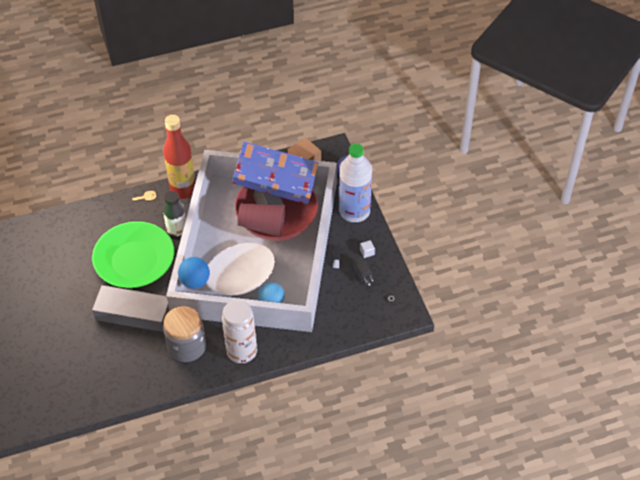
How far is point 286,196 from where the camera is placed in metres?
2.50

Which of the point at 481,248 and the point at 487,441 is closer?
the point at 487,441

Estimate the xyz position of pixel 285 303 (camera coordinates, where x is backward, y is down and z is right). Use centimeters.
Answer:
(-240.8, 13.4, -7.3)

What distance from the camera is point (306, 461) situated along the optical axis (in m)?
3.15

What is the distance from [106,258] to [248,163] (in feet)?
1.22

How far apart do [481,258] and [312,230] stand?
3.799 feet

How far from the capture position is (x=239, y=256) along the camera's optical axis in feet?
8.11

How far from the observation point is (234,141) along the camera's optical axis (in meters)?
3.85

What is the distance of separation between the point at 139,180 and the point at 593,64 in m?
1.49

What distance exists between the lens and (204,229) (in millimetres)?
2526

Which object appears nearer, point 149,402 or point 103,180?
point 149,402

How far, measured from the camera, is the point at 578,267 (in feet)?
11.58

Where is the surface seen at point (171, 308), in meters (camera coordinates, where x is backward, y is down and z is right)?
(-2.371, 0.143, -0.309)

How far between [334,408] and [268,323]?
94.3 centimetres

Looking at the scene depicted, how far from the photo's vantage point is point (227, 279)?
243.7 cm

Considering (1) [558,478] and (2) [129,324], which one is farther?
(1) [558,478]

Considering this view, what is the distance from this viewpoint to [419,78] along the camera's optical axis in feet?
13.19
